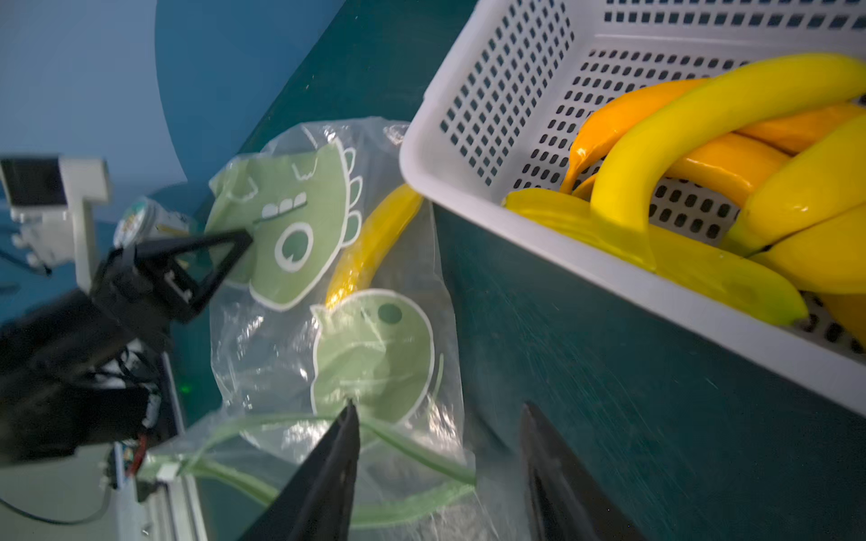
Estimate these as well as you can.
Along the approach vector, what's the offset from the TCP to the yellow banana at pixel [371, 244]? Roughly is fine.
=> Approximately 0.17 m.
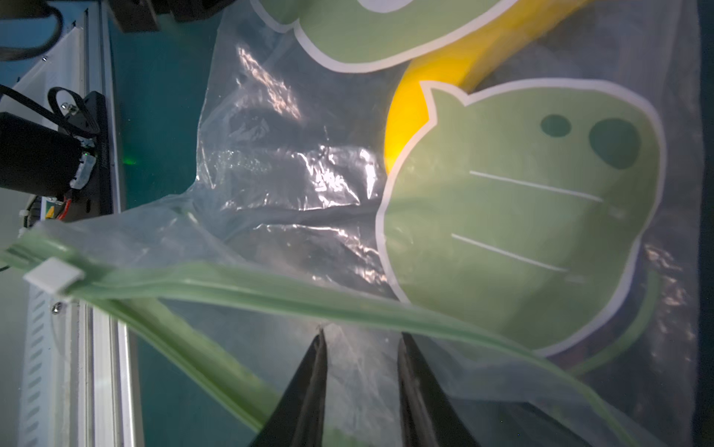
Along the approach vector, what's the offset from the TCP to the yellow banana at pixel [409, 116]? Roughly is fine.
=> Approximately 0.06 m.
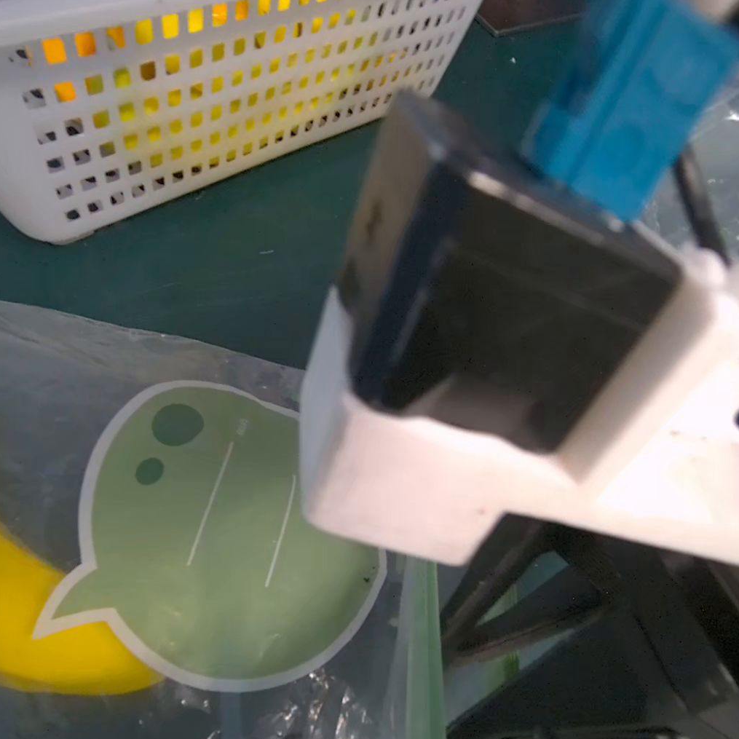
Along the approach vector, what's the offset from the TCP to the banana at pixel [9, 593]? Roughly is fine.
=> Approximately 0.05 m.
